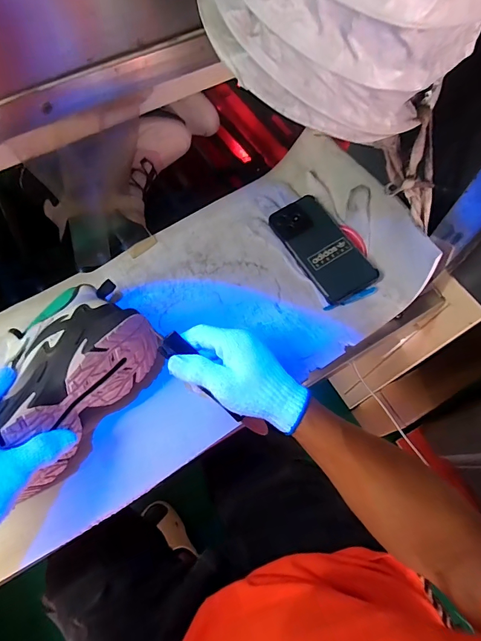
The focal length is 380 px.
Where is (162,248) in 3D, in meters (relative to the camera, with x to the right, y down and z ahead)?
(-0.114, -0.105, 0.558)

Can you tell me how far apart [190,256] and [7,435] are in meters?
0.316

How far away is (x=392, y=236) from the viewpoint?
0.500 m

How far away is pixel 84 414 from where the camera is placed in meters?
0.460

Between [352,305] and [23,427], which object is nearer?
[23,427]

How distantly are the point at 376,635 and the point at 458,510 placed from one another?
0.141m

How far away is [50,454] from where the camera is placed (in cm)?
37.0

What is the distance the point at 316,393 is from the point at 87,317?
2.795 ft

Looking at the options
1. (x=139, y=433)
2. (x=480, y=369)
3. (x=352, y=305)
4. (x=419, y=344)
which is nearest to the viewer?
(x=139, y=433)

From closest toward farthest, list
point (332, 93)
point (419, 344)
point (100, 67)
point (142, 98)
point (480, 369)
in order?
point (332, 93) < point (100, 67) < point (142, 98) < point (419, 344) < point (480, 369)

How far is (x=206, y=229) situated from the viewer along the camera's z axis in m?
0.570

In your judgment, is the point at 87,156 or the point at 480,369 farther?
the point at 480,369

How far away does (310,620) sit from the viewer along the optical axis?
385 millimetres

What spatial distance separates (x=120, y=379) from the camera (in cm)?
42.0

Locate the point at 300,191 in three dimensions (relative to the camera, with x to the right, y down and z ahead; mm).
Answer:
(91, -197, 582)

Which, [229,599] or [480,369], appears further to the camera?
[480,369]

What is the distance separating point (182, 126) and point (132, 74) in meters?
0.264

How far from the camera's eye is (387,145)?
1.205ft

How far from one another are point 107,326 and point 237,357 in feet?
0.453

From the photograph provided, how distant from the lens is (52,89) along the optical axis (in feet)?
1.105

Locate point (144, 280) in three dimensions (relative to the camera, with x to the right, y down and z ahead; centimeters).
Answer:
(-13.8, -5.8, 54.5)

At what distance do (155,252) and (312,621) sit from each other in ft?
1.565

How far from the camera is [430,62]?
24.7 centimetres
